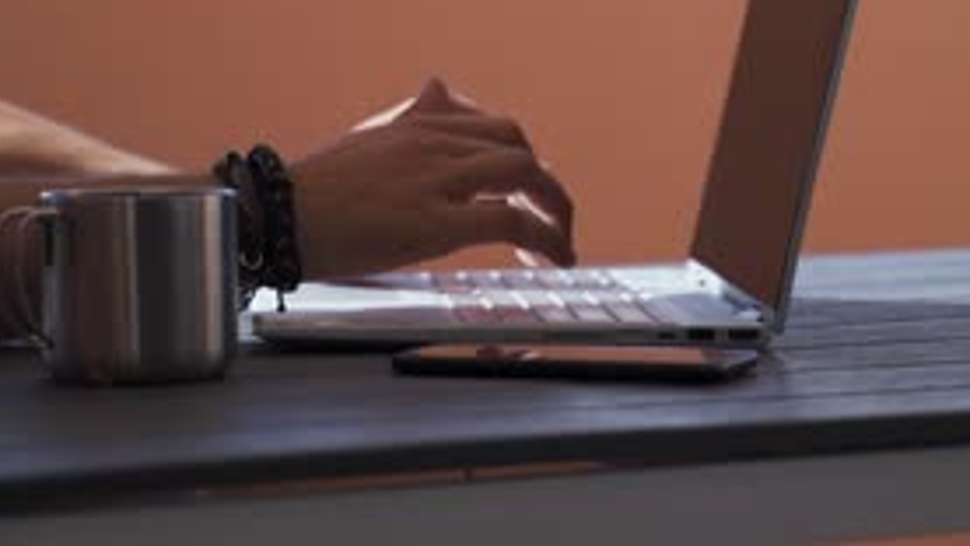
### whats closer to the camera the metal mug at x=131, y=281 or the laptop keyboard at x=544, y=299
metal mug

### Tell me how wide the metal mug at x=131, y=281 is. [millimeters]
76

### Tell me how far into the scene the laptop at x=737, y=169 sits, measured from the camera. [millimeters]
1726

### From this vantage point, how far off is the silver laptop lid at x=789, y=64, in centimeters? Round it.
162

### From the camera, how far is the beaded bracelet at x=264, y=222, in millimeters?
1674

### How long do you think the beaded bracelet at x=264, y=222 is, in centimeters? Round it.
7

